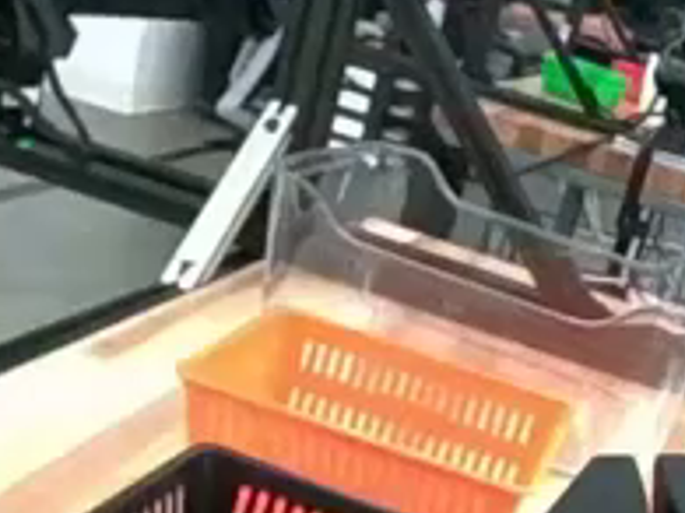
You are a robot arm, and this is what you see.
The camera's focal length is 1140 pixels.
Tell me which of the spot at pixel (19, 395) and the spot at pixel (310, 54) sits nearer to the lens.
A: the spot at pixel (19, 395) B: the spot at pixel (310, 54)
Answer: A: the spot at pixel (19, 395)
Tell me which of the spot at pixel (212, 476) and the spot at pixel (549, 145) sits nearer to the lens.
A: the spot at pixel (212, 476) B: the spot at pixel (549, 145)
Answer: A: the spot at pixel (212, 476)
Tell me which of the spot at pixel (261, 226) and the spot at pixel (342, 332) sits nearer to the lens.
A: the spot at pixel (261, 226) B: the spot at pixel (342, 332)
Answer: B: the spot at pixel (342, 332)
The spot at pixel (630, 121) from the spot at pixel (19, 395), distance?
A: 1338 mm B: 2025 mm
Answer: A: 1338 mm
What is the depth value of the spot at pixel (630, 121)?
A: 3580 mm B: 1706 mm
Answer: B: 1706 mm
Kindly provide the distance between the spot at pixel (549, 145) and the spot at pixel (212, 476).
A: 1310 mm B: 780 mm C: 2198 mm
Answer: A: 1310 mm
